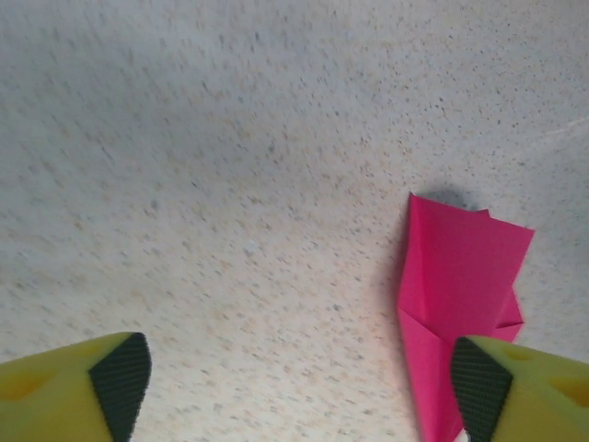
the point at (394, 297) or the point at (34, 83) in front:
The point at (34, 83)
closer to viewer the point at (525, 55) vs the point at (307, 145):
The point at (307, 145)
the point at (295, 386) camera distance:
22.9 cm
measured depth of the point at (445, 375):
25.3 cm
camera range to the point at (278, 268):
23.6 cm
